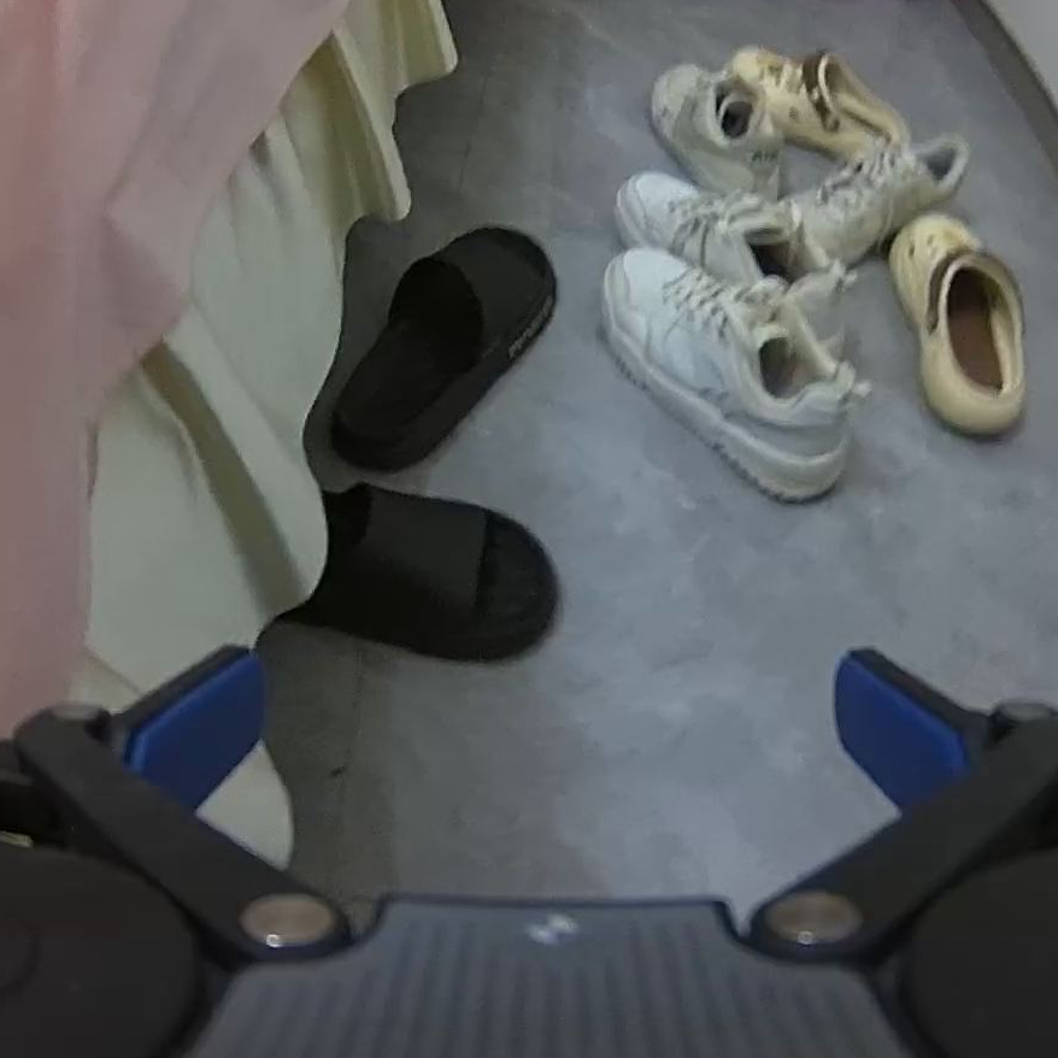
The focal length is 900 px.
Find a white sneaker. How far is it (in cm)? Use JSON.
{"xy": [729, 358], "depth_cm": 70.3}
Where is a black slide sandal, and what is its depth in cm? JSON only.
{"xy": [468, 309], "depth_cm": 77.1}
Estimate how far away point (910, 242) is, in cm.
85.7
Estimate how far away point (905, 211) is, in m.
0.872
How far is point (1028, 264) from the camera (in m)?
0.939
